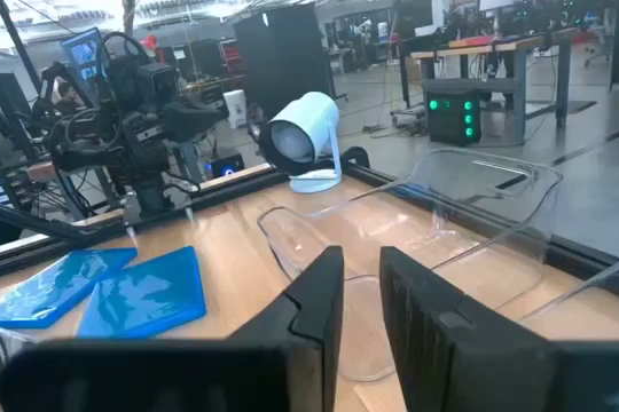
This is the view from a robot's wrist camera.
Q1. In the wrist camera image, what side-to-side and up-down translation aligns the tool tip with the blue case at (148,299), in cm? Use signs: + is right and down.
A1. (-23.1, 20.5)

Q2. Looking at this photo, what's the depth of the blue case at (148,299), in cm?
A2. 44.6

